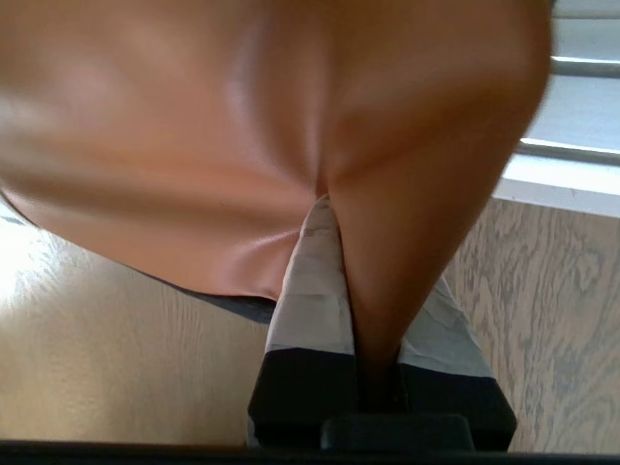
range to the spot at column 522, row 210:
0.282 m.
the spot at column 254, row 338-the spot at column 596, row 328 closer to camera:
The spot at column 596, row 328.
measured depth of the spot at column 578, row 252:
0.279 m.
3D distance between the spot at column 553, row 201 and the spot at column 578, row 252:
0.086 m.
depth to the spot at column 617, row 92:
0.184 m.
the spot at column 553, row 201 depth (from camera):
0.219 m.
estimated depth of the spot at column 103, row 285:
0.540 m.
